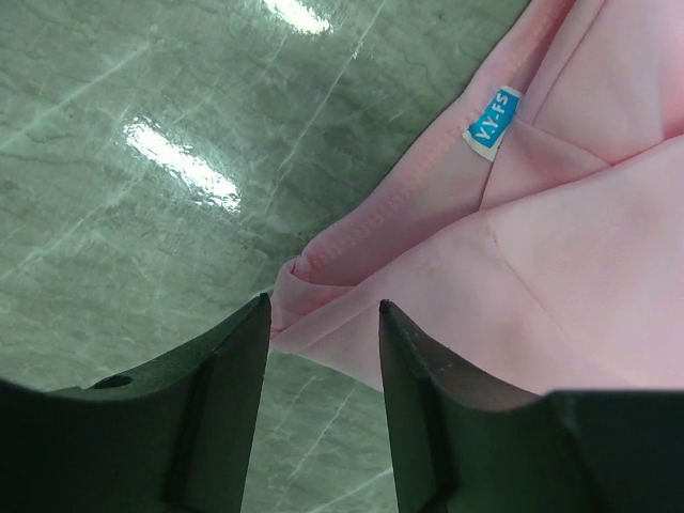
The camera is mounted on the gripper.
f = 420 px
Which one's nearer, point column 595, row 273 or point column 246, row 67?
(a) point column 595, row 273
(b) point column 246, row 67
(b)
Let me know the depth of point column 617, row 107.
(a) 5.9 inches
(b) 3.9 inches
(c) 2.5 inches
(a)
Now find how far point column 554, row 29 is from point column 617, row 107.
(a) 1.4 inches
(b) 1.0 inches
(a)
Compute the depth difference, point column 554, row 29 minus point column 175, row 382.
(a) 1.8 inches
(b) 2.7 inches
(b)
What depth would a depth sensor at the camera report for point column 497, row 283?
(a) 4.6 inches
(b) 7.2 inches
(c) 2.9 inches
(b)
